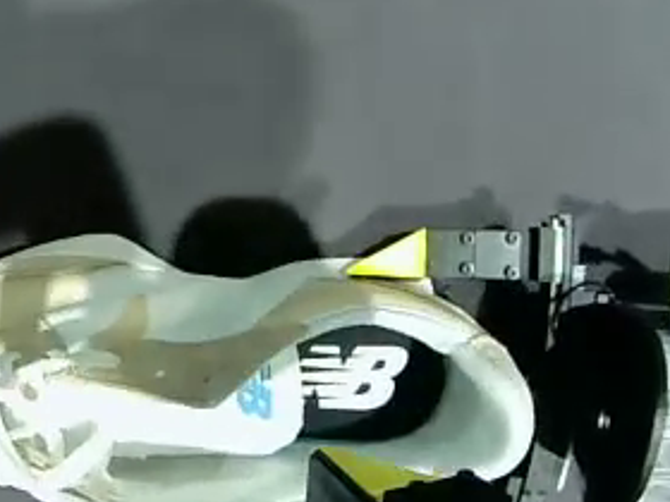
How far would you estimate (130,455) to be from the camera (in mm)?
168

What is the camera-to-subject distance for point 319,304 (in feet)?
0.571

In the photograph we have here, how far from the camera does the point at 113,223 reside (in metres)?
0.230

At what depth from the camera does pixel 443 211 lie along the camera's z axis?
0.873 feet

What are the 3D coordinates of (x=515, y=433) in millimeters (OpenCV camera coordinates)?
(65, 58, 156)

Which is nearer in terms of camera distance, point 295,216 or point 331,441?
point 331,441

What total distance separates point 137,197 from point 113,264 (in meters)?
0.042

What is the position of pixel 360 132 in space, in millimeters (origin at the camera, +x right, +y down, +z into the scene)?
(15, -59, 253)

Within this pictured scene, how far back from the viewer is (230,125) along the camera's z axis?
0.785ft

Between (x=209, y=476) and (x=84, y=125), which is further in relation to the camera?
(x=84, y=125)

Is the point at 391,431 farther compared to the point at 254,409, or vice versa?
the point at 391,431

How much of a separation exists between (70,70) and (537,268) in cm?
23.9

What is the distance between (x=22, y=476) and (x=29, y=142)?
16.5 centimetres

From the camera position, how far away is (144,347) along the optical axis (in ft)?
0.513

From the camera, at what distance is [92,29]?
220mm

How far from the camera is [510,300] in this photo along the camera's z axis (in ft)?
0.914

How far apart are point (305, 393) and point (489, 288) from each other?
123mm
